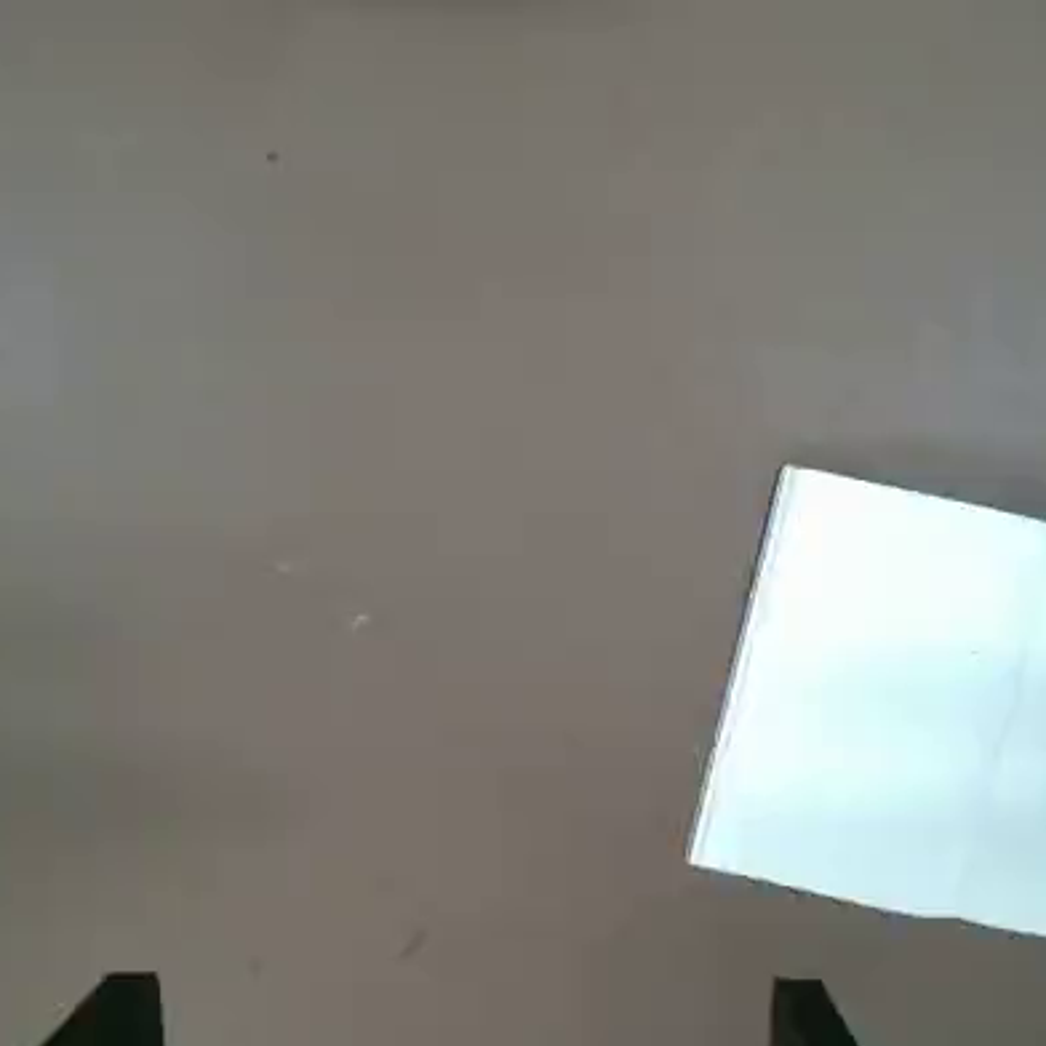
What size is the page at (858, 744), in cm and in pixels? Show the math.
Real span ≈ 21.3 cm
Edge pixels: (823, 892), (920, 493)
Apparent span = √((920 - 823)² + (892 - 493)²) = 411 px
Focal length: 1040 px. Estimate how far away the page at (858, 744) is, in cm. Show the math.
Depth = focal length · real span / apparent span = 1040 · 21.3 / 411 = 53.9 cm
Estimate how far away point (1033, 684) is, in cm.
53.3
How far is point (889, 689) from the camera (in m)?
0.533
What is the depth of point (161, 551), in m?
0.515
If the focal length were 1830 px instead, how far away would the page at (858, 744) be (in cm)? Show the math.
Depth = focal length · real span / apparent span = 1830 · 21.3 / 411 = 94.8 cm
